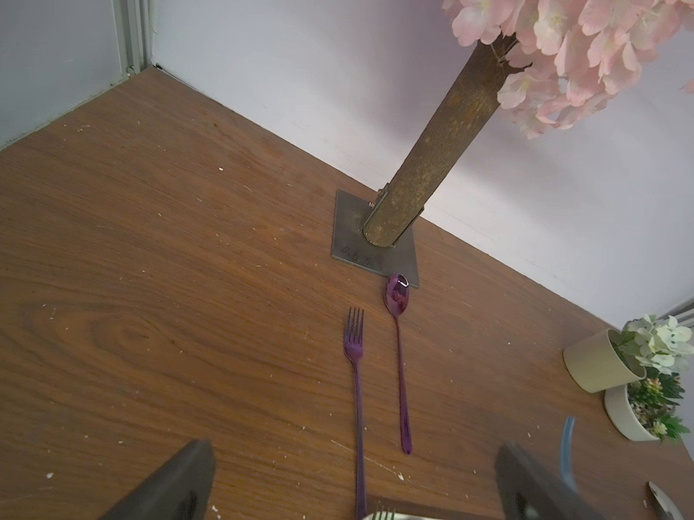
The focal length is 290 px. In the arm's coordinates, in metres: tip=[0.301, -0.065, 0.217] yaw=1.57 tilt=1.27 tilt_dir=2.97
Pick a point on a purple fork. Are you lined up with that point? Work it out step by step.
Purple fork: pixel (358, 382)
Going straight down, the gripper lands: below the image
Offset right in the image ≈ 0.106 m
Offset up in the image ≈ 0.122 m
Image right, in the arm's axes = (cos(yaw), sin(yaw)) = (cos(1.57), sin(1.57)) = (0.001, 1.000)
Image up, in the arm's axes = (-sin(yaw), cos(yaw)) = (-1.000, 0.001)
Move = offset right · image right + offset up · image up = 0.106 · (0.001, 1.000) + 0.122 · (-1.000, 0.001) = (-0.122, 0.106) m
Target = tip + move = (0.301, -0.065) + (-0.122, 0.106) = (0.179, 0.041) m
Distance to move = √((-0.122)² + 0.106²) = 0.162 m
Lined up (within 0.02 m)? 0.162 ≥ 0.02, so no
